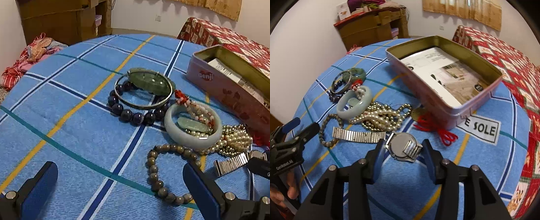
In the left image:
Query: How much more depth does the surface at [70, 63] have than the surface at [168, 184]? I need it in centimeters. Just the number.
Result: 11.6
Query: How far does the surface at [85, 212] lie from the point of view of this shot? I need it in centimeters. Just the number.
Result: 9.5
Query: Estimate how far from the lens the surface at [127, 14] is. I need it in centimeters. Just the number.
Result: 184.7
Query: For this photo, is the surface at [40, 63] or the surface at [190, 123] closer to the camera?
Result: surface at [190, 123]
